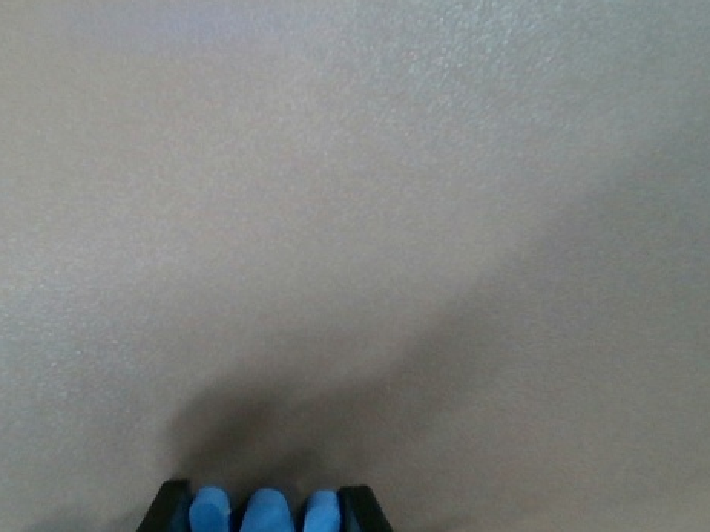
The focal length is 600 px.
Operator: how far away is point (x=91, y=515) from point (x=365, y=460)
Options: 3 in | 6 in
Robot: 3 in
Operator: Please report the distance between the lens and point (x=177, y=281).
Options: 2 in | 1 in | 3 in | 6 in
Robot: 6 in
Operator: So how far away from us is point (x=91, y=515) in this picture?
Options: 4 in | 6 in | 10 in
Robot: 6 in
